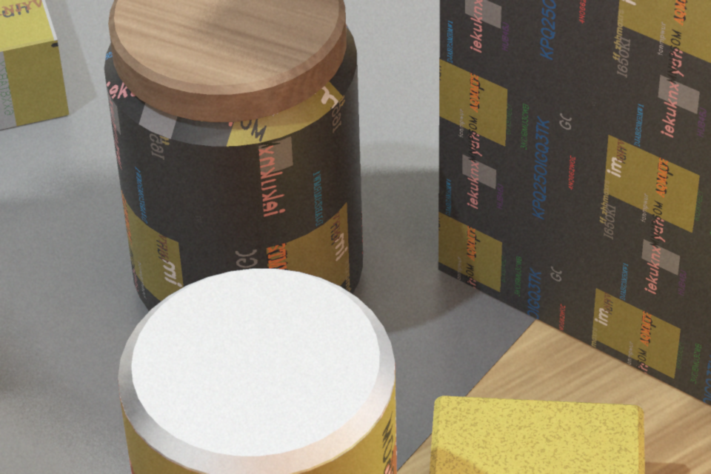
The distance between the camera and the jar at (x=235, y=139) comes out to 25.8 inches.
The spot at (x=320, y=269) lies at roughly 27.9 inches from the camera.
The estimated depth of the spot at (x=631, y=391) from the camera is 28.0 inches.
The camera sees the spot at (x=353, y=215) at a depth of 28.1 inches.
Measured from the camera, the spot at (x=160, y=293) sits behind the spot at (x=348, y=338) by 5.3 inches.
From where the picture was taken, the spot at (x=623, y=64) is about 24.9 inches away.
